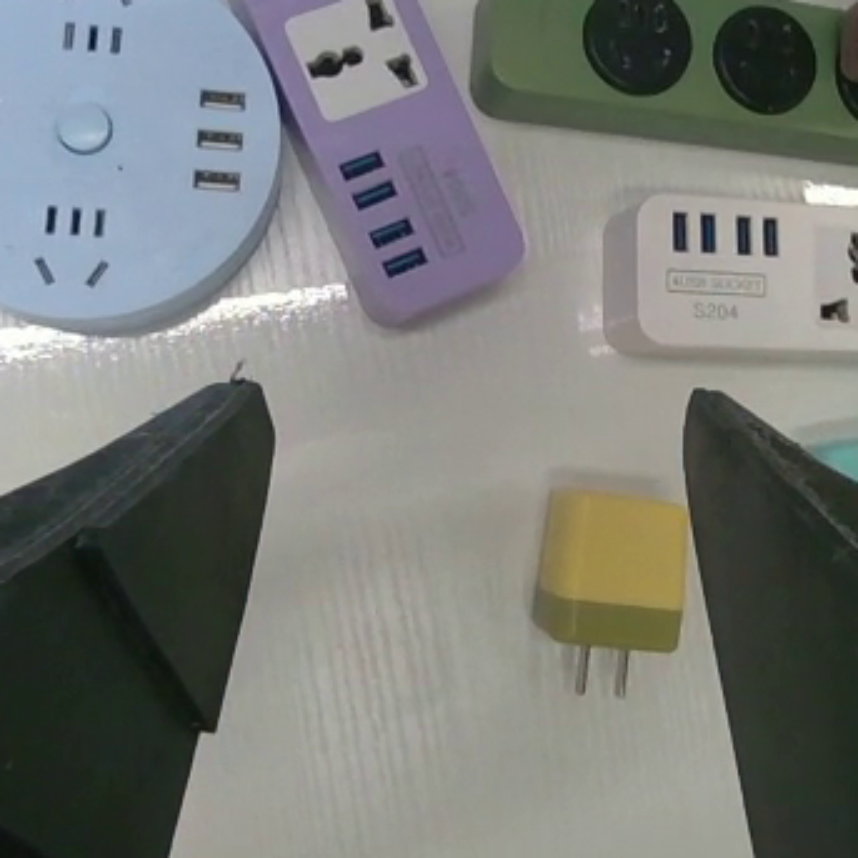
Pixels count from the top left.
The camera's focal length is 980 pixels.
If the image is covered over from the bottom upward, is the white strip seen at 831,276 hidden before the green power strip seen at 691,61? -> Yes.
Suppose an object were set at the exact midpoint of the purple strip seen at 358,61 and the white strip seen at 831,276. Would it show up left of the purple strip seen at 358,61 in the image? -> No.
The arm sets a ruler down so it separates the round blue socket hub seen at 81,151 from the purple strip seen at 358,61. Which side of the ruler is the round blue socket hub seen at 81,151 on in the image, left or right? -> Left.
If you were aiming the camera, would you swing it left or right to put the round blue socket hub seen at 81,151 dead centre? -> Left.
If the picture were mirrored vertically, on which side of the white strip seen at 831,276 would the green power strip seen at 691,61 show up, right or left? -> Left.
